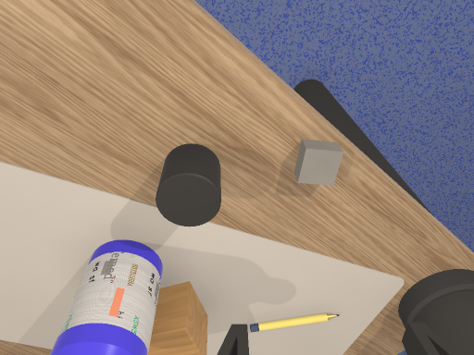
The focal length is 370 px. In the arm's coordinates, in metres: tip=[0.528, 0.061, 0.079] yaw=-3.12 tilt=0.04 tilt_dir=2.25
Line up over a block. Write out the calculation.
Block: pixel (318, 162)
Going straight down, the gripper lands at: (260, 107)
Error right in the image: about 0.041 m
Error up in the image: about -0.035 m
Image right, in the arm's axes = (cos(yaw), sin(yaw)) = (cos(-3.12), sin(-3.12)) = (-1.000, -0.022)
Image up, in the arm's axes = (-sin(yaw), cos(yaw)) = (0.022, -1.000)
Move = error right * image right + error up * image up = 0.041 * (-1.000, -0.022) + (-0.035) * (0.022, -1.000) = (-0.042, 0.034) m
Goal = tip + move = (0.528, 0.061) + (-0.042, 0.034) = (0.486, 0.095) m
Length of the move = sqrt((-0.042)^2 + 0.034^2) = 0.054 m
Lined up before moving (within 0.02 m)? 0.054 >= 0.02, so no
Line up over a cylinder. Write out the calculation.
Cylinder: pixel (190, 186)
Going straight down, the gripper lands at: (260, 107)
Error right in the image: about -0.047 m
Error up in the image: about -0.036 m
Image right, in the arm's axes = (cos(yaw), sin(yaw)) = (cos(-3.12), sin(-3.12)) = (-1.000, -0.022)
Image up, in the arm's axes = (-sin(yaw), cos(yaw)) = (0.022, -1.000)
Move = error right * image right + error up * image up = -0.047 * (-1.000, -0.022) + (-0.036) * (0.022, -1.000) = (0.046, 0.037) m
Goal = tip + move = (0.528, 0.061) + (0.046, 0.037) = (0.574, 0.098) m
Length of the move = sqrt(0.046^2 + 0.037^2) = 0.059 m
Lined up before moving (within 0.02 m)? 0.059 >= 0.02, so no
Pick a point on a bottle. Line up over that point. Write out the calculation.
Bottle: pixel (113, 302)
Going straight down, the gripper lands at: (260, 107)
Error right in the image: about -0.102 m
Error up in the image: about -0.115 m
Image right, in the arm's axes = (cos(yaw), sin(yaw)) = (cos(-3.12), sin(-3.12)) = (-1.000, -0.022)
Image up, in the arm's axes = (-sin(yaw), cos(yaw)) = (0.022, -1.000)
Move = error right * image right + error up * image up = -0.102 * (-1.000, -0.022) + (-0.115) * (0.022, -1.000) = (0.099, 0.117) m
Goal = tip + move = (0.528, 0.061) + (0.099, 0.117) = (0.627, 0.178) m
Length of the move = sqrt(0.099^2 + 0.117^2) = 0.153 m
Lined up before moving (within 0.02 m)? 0.153 >= 0.02, so no
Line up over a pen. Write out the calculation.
Pen: pixel (292, 322)
Going straight down, the gripper lands at: (260, 107)
Error right in the image: about 0.041 m
Error up in the image: about -0.218 m
Image right, in the arm's axes = (cos(yaw), sin(yaw)) = (cos(-3.12), sin(-3.12)) = (-1.000, -0.022)
Image up, in the arm's axes = (-sin(yaw), cos(yaw)) = (0.022, -1.000)
Move = error right * image right + error up * image up = 0.041 * (-1.000, -0.022) + (-0.218) * (0.022, -1.000) = (-0.046, 0.217) m
Goal = tip + move = (0.528, 0.061) + (-0.046, 0.217) = (0.482, 0.278) m
Length of the move = sqrt((-0.046)^2 + 0.217^2) = 0.222 m
Lined up before moving (within 0.02 m)? 0.222 >= 0.02, so no
